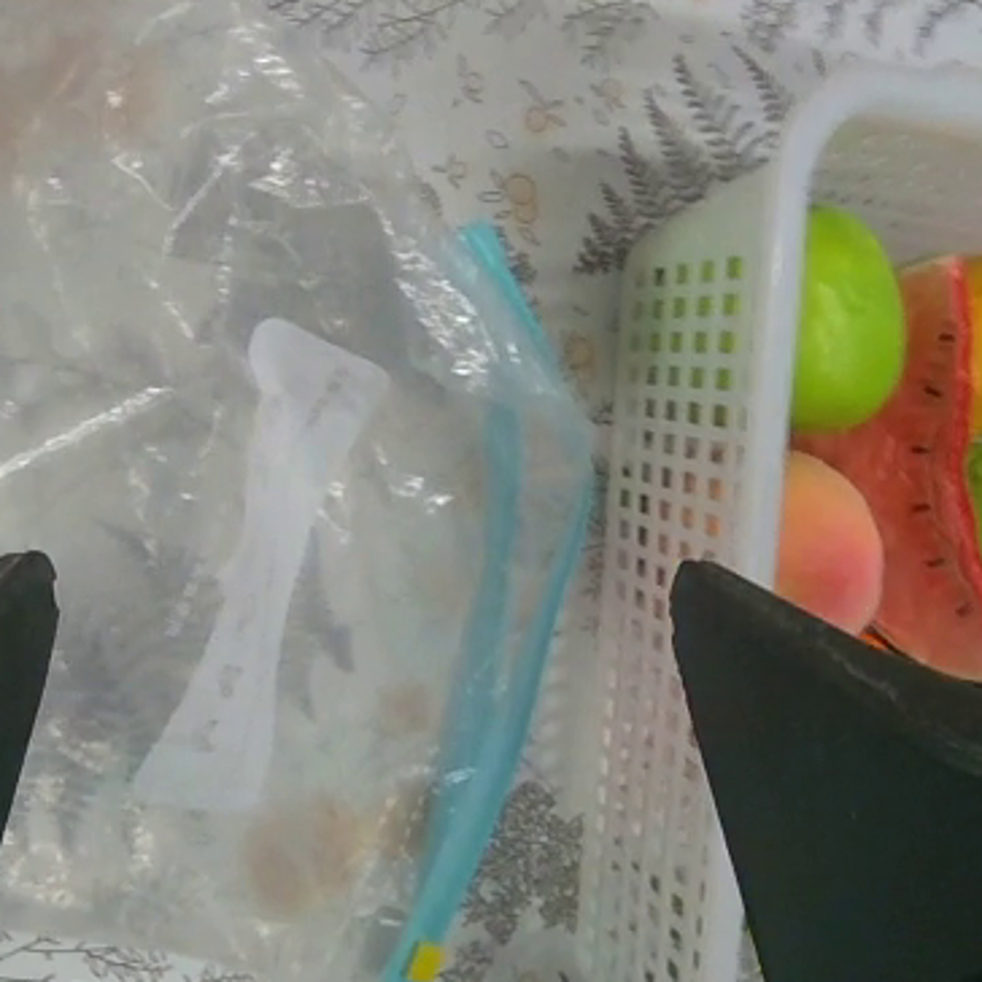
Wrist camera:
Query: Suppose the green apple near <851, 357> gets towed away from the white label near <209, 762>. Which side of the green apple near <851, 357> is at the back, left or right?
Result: left
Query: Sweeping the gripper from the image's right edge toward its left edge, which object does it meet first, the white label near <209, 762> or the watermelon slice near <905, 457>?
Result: the watermelon slice
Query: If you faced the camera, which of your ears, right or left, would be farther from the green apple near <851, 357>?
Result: right
